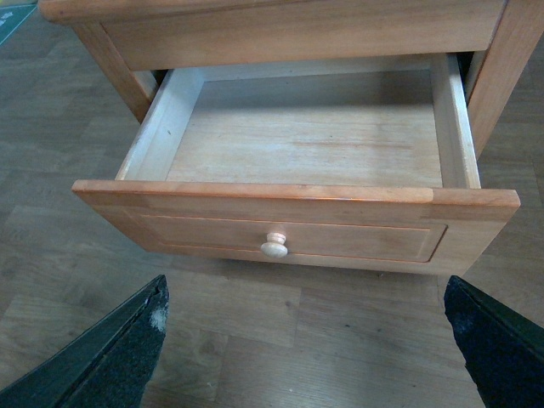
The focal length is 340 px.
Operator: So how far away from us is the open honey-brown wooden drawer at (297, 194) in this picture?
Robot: About 26.2 cm from the camera.
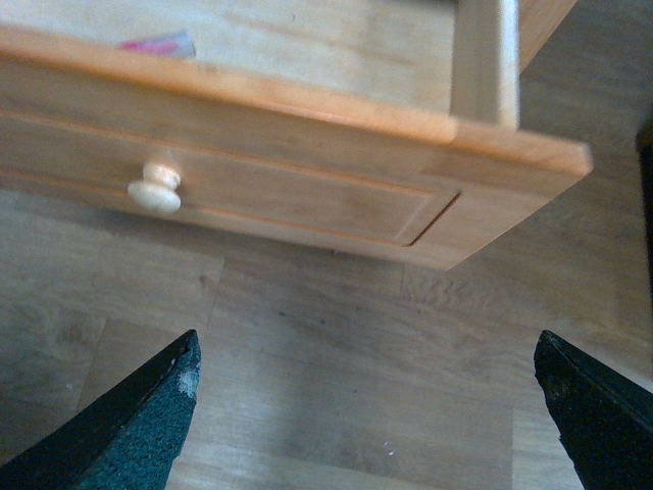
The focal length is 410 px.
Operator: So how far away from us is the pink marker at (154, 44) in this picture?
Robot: About 27.0 cm from the camera.
